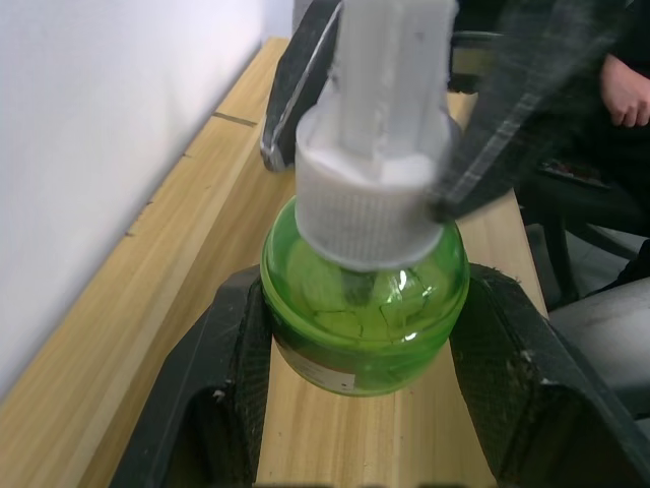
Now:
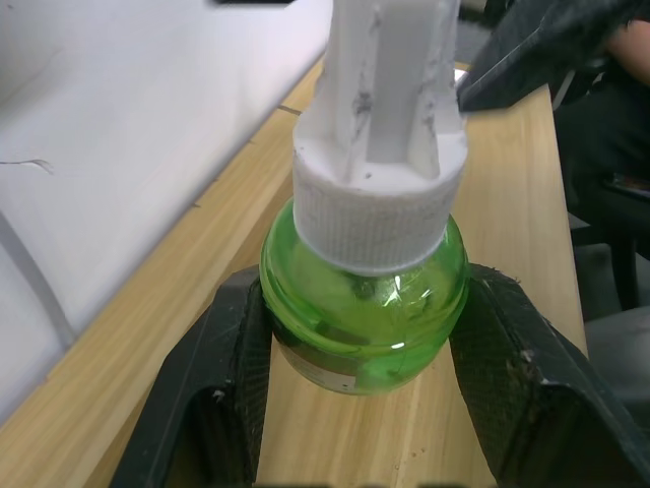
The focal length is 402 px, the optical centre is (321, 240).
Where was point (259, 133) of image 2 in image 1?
[195, 145]
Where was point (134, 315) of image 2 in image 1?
[66, 373]
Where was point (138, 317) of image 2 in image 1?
[71, 375]
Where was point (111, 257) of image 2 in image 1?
[32, 303]
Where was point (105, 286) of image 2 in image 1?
[27, 337]
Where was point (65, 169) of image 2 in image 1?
out of view
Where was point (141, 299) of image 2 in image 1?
[73, 352]
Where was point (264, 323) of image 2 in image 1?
on the gripper
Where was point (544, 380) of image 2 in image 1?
on the gripper
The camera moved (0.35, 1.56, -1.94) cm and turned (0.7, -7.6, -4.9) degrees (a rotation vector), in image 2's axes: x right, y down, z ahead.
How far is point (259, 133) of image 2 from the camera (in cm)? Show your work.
Match in image 1: (195, 145)
Lens distortion: small
With the camera's turn undone = (195, 145) rotated by (-0.7, 7.6, 4.9) degrees = (260, 145)
Parallax in y = 145 - 133 = 12 px
Pixels from centre = 145 - 240 = -95 px
Depth = (focal length · move down - pixels from centre · move ahead) / parallax = (402 · 1.56 - (-95) · (-1.94)) / 12 = (627.12 - 184.3) / 12 = 442.82 / 12 = 36.9 cm
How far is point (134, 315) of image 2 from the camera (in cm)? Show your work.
Match in image 1: (66, 373)
Lens distortion: small
With the camera's turn undone = (66, 373) rotated by (-0.7, 7.6, 4.9) degrees = (125, 350)
Parallax in y = 350 - 315 = 35 px
Pixels from centre = 350 - 240 = 110 px
Depth = (focal length · move down - pixels from centre · move ahead) / parallax = (402 · 1.56 - 110 · (-1.94)) / 35 = (627.12 - (-213.4)) / 35 = 840.52 / 35 = 24.0 cm
